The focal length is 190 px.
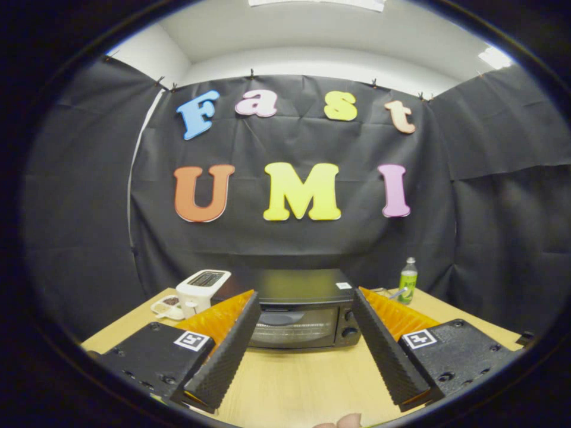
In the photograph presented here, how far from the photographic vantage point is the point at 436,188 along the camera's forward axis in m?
0.768

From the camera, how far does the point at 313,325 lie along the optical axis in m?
0.300

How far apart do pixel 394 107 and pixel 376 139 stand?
338mm

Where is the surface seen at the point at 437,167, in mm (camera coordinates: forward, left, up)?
(774, -794, 301)

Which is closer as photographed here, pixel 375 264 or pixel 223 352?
pixel 223 352

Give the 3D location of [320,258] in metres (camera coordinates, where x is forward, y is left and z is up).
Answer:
(0.731, -0.133, -0.201)

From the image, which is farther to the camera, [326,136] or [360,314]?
[326,136]

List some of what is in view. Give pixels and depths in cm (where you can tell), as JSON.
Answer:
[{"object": "green bottle", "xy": [407, 280], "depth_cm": 48.4}, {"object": "wooden table", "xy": [302, 380]}, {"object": "small white dish", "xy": [168, 305], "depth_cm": 47.1}, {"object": "toaster oven", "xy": [302, 308], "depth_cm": 29.5}, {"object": "white pop-up toaster", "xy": [202, 288], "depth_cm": 38.4}]

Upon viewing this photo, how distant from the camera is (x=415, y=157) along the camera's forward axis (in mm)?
776

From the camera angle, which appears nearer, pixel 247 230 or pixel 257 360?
pixel 257 360

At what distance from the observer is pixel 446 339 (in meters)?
0.044

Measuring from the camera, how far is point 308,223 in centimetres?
76.4

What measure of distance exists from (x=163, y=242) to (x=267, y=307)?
25.02 inches

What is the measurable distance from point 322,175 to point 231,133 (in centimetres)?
47.9

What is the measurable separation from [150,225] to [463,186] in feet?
5.059

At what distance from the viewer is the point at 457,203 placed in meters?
0.738

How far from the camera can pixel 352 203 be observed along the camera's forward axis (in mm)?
774

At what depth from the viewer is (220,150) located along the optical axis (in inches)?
31.58
